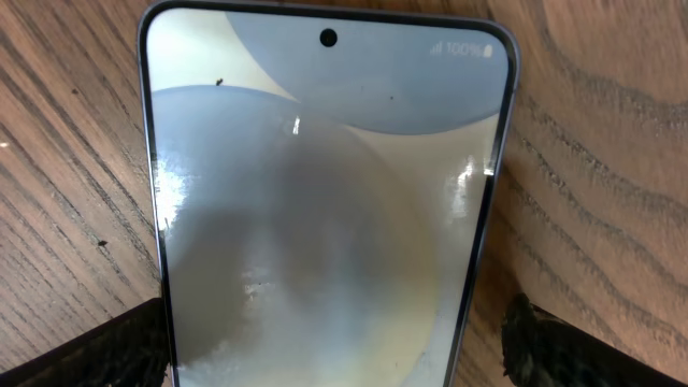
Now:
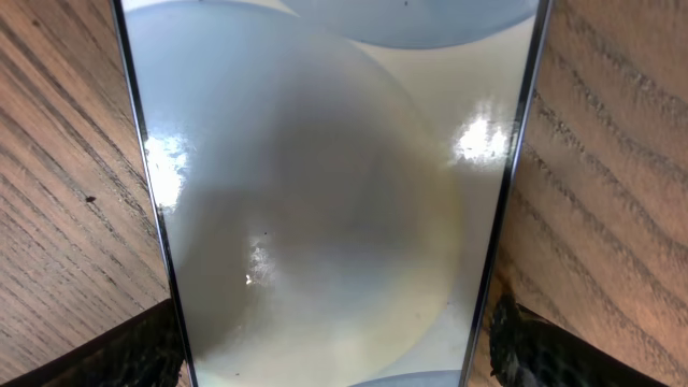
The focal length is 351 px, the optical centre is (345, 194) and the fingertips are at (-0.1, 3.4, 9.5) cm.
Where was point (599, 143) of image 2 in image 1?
[562, 215]
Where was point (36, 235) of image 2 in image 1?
[45, 274]
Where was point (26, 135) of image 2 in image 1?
[51, 184]
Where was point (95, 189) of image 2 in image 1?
[107, 234]
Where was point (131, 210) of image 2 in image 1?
[139, 254]
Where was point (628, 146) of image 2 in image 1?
[587, 219]
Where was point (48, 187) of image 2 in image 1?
[65, 230]
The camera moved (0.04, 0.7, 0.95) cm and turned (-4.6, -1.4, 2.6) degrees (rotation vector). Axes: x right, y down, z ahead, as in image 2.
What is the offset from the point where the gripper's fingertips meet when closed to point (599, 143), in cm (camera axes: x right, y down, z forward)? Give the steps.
Match in image 1: (562, 215)
Lens distortion: small
Corrected for the turn = (562, 215) rotated by (4.6, 1.4, -2.6) degrees = (574, 177)
Disparity in y = 177 - 143 = 34 px
Pixels from centre = 177 - 194 = -17 px
Depth = (focal length * move down - pixels from centre * move ahead) / disparity = (351 * 0.7 - (-17) * 0.95) / 34 = (245.7 - (-16.15)) / 34 = 261.85 / 34 = 7.7 cm
Right of the camera = (x - centre x) * depth / focal length = (599 - 345) * 7.7 / 351 = 5.6 cm
Down from the camera = (y - centre y) * depth / focal length = (143 - 194) * 7.7 / 351 = -1.1 cm
Offset = (right, down, depth) - fingertips = (5.6, -1.1, 7.7) - (-0.1, 3.4, 9.5) = (5.7, -4.5, -1.8) cm
Is that point where the fingertips would close? no
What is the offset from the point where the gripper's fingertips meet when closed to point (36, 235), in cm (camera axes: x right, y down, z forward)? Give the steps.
Match in image 1: (45, 274)
Lens distortion: small
Corrected for the turn = (45, 274) rotated by (4.6, 1.4, -2.6) degrees = (67, 256)
Disparity in x = 67 - 36 = 31 px
Pixels from centre = 67 - 345 = -278 px
Depth = (focal length * move right - pixels from centre * move ahead) / disparity = (351 * 0.04 - (-278) * 0.95) / 31 = (14.04 - (-264.1)) / 31 = 278.14 / 31 = 9.0 cm
Right of the camera = (x - centre x) * depth / focal length = (36 - 345) * 9.0 / 351 = -7.9 cm
Down from the camera = (y - centre y) * depth / focal length = (235 - 194) * 9.0 / 351 = 1.1 cm
Offset = (right, down, depth) - fingertips = (-7.9, 1.1, 9.0) - (-0.1, 3.4, 9.5) = (-7.8, -2.3, -0.5) cm
Is that point where the fingertips would close? no
